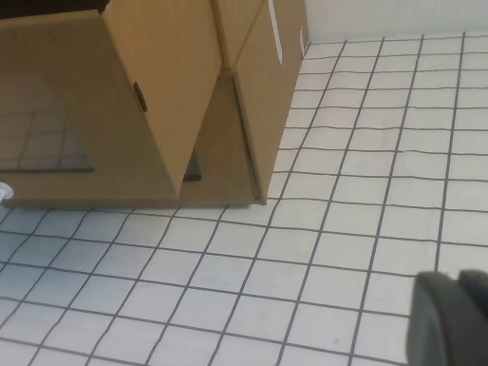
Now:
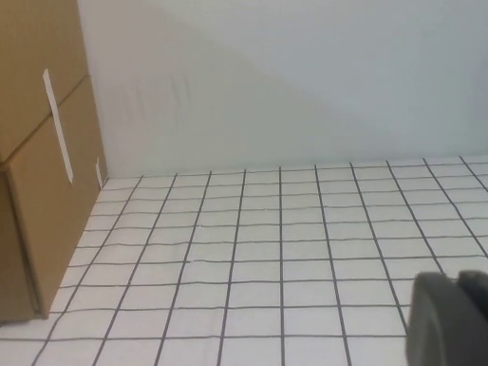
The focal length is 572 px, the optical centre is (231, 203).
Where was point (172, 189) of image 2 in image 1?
[379, 59]
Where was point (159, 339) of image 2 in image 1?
[372, 238]
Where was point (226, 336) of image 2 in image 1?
[443, 241]
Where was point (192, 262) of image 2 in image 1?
[404, 153]
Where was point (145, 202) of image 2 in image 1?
[351, 74]
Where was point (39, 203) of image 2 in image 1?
[257, 96]
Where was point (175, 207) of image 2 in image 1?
[383, 82]
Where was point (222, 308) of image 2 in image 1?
[438, 209]
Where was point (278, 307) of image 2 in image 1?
out of view
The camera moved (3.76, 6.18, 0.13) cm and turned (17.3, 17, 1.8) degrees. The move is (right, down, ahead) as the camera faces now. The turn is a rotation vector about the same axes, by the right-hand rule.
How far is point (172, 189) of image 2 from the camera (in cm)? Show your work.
In image 1: (379, 59)
Lens distortion: small
Corrected for the turn = (379, 59) rotated by (-17.3, -17, -1.8) degrees = (202, 236)
Shift in y = 236 - 189 = 47 px
Pixels from centre = 236 - 203 = 33 px
Depth = (focal length × move down - pixels from centre × move ahead) / shift = (572 × 6.18 - 33 × 0.13) / 47 = (3534.96 - 4.29) / 47 = 3530.67 / 47 = 75.1 cm
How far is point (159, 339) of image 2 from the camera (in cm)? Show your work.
In image 1: (372, 238)
Lens distortion: small
Corrected for the turn = (372, 238) rotated by (-17.3, -17, -1.8) degrees = (206, 416)
Shift in y = 416 - 339 = 77 px
Pixels from centre = 416 - 203 = 213 px
Depth = (focal length × move down - pixels from centre × move ahead) / shift = (572 × 6.18 - 213 × 0.13) / 77 = (3534.96 - 27.69) / 77 = 3507.27 / 77 = 45.5 cm
